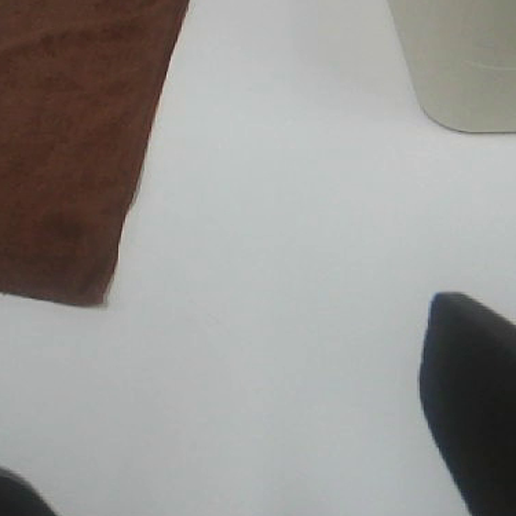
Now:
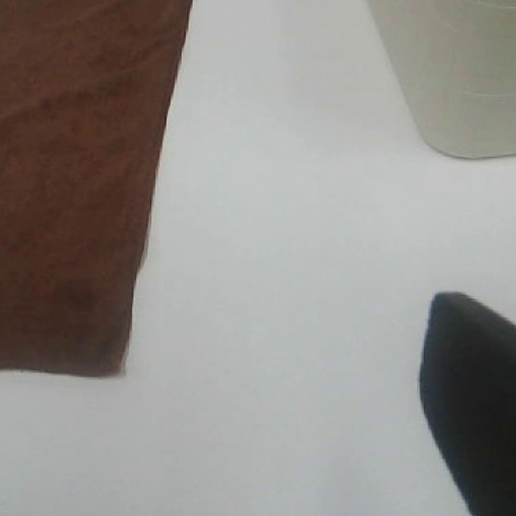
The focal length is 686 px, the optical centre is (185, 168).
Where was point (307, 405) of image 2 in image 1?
[285, 352]
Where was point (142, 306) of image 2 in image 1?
[129, 244]
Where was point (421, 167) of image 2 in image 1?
[417, 136]
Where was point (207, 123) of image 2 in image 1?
[208, 74]
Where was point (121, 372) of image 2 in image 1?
[104, 304]
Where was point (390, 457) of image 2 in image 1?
[361, 407]
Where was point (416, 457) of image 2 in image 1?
[386, 409]
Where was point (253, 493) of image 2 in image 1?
[225, 429]
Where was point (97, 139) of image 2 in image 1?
[96, 79]
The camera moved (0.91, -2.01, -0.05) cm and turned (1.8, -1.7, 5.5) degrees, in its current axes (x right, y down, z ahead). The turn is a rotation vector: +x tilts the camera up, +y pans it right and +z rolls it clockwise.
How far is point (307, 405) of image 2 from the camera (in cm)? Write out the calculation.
In image 1: (285, 352)
Lens distortion: small
Corrected for the turn = (285, 352) rotated by (-1.8, 1.7, -5.5) degrees = (325, 365)
Shift in y = 365 − 405 = -40 px
Pixels from centre = 365 − 168 = 197 px
Depth = (focal length × move down − pixels from centre × move ahead) ÷ shift = (686 × (-2.01) − 197 × (-0.05)) ÷ (-40) = (-1378.86 − (-9.85)) ÷ (-40) = -1369.01 ÷ (-40) = 34.2 cm
